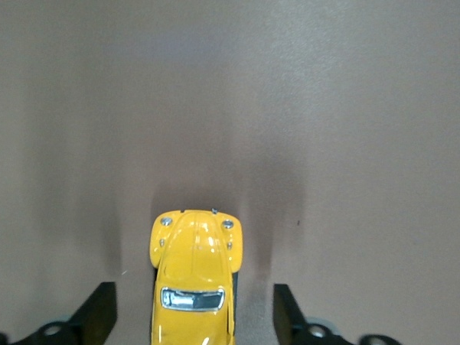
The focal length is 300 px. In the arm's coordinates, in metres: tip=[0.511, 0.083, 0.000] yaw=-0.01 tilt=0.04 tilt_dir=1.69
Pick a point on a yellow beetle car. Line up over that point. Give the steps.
Yellow beetle car: at (193, 294)
Where the gripper would land: (197, 292)
Offset right in the image ~ 0.000 m
Offset up in the image ~ 0.015 m
Image right, in the arm's axes = (cos(yaw), sin(yaw)) = (cos(-0.01), sin(-0.01)) = (1.000, -0.010)
Image up, in the arm's axes = (-sin(yaw), cos(yaw)) = (0.010, 1.000)
Move = offset right * image right + offset up * image up = 0.000 * (1.000, -0.010) + 0.015 * (0.010, 1.000) = (0.000, 0.015) m
New position = tip + move = (0.511, 0.083) + (0.000, 0.015) = (0.511, 0.098) m
Distance to move = sqrt(0.000**2 + 0.015**2) = 0.015 m
Lined up before moving (within 0.02 m)? 0.015 < 0.02, so yes
